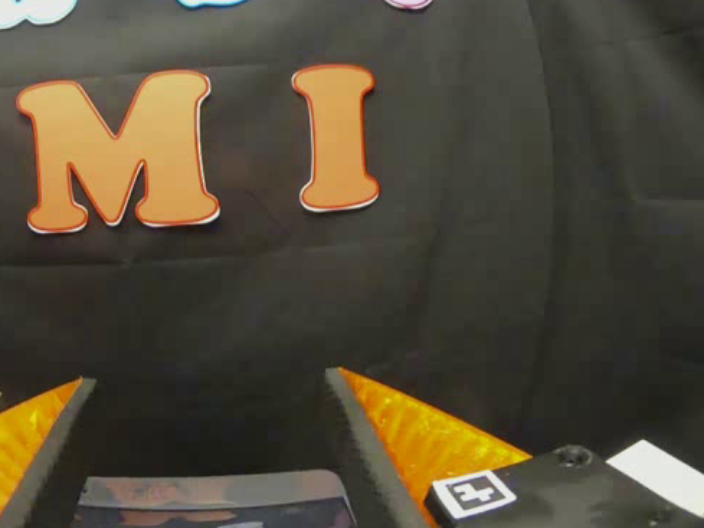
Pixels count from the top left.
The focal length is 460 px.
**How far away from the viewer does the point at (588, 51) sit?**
I'd say 908 mm.

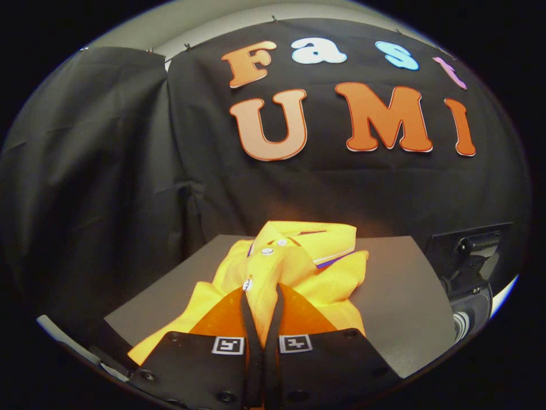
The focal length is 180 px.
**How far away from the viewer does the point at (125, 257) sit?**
I'd say 495 mm.

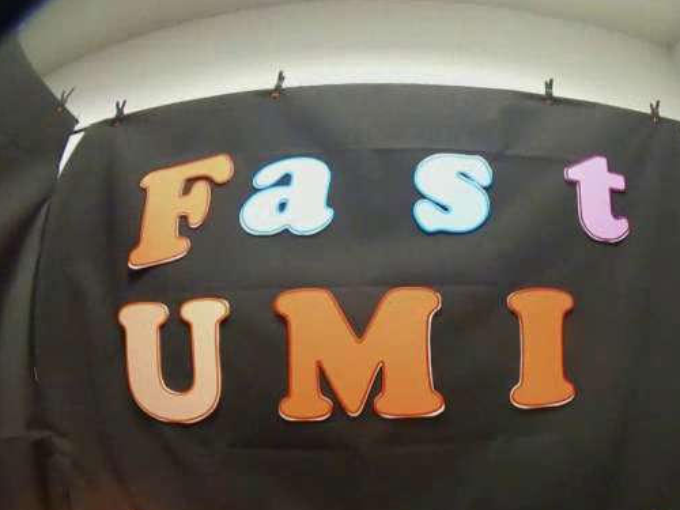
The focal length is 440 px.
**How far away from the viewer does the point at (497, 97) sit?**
I'd say 1246 mm.

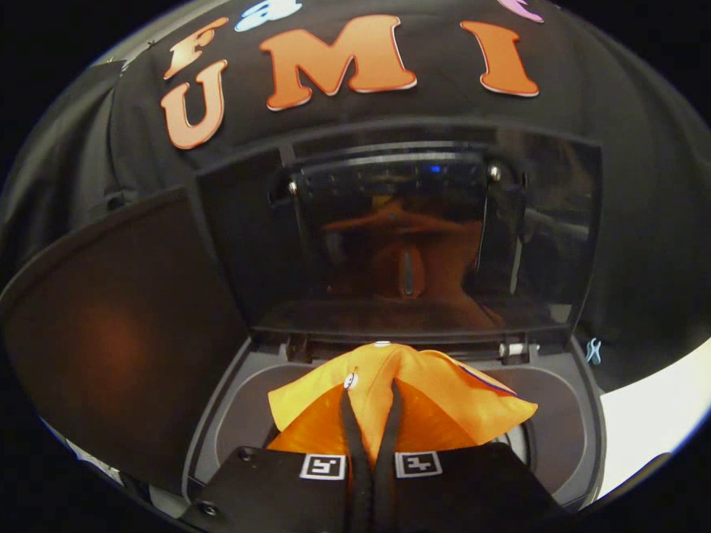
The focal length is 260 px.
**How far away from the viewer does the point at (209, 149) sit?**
I'd say 618 mm.

